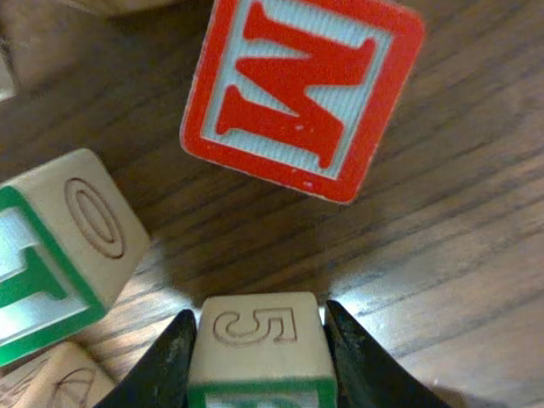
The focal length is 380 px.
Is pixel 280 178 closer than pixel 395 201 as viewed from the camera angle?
Yes

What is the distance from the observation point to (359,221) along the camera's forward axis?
97 millimetres

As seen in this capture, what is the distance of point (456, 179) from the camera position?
0.095 meters

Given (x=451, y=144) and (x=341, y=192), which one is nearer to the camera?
(x=341, y=192)

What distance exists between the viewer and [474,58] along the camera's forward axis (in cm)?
8.6

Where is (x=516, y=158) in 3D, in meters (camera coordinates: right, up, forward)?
(0.059, 0.011, 0.093)

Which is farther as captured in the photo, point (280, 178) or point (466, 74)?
point (466, 74)

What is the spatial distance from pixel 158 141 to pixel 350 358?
0.208 ft

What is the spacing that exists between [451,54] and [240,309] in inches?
3.01

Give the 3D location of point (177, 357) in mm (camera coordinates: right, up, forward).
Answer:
(-18, -30, 72)

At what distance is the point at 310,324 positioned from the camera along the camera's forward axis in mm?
88

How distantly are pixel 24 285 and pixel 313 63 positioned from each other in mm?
63

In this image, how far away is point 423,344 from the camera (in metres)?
0.110

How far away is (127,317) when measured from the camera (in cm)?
10.5

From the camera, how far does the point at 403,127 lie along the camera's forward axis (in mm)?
90

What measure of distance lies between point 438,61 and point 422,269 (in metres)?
0.052

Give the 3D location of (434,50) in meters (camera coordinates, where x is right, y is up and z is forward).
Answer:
(0.036, 0.034, 0.085)

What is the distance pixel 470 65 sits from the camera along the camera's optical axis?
0.086 m

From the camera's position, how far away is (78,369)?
0.102 metres

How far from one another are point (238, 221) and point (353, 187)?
0.136 feet

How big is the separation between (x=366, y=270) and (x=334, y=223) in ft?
0.053
